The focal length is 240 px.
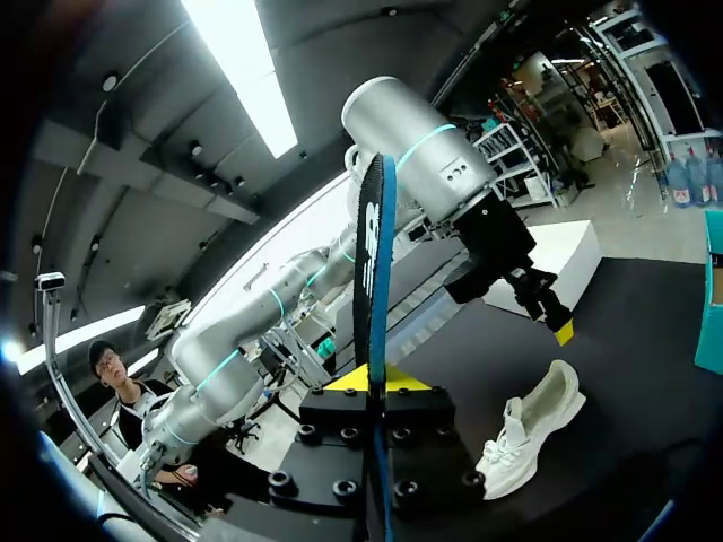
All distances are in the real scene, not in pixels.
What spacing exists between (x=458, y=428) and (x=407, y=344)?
543 millimetres

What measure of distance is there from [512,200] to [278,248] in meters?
4.76

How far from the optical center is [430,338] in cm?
92.1

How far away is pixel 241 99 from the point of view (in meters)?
1.02

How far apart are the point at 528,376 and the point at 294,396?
3.91 metres

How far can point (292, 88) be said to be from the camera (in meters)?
2.18

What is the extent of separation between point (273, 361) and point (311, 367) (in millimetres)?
406

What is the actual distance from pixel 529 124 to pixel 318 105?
3118mm

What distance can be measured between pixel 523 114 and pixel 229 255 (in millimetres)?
5829

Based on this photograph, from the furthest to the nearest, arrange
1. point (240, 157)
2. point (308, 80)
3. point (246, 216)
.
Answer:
point (246, 216) > point (240, 157) > point (308, 80)

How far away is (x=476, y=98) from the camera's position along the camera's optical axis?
2471mm

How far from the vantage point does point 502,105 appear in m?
2.25

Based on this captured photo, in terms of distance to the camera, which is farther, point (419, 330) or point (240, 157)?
point (240, 157)

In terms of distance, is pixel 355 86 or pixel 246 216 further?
pixel 246 216

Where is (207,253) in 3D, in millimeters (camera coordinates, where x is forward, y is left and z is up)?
(4251, 3790, 546)

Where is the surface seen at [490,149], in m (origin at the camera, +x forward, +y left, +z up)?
(3.049, -1.772, 2.029)

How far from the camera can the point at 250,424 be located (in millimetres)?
3217

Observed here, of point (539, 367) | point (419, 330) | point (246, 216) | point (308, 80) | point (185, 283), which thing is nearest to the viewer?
point (539, 367)

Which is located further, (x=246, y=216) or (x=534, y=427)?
(x=246, y=216)

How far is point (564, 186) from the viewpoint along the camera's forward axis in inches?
93.14

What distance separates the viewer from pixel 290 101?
2413 millimetres

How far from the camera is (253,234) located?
4451 mm

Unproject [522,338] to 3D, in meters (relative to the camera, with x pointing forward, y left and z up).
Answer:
(0.562, -0.402, -0.168)
